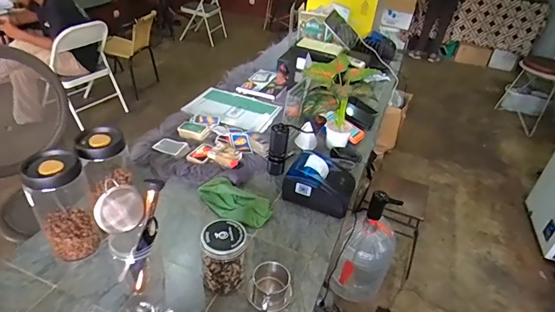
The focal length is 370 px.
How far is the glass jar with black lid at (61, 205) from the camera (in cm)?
75.3
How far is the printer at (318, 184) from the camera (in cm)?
98.8
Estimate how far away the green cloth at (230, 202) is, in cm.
95.1
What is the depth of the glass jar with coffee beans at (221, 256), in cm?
74.1
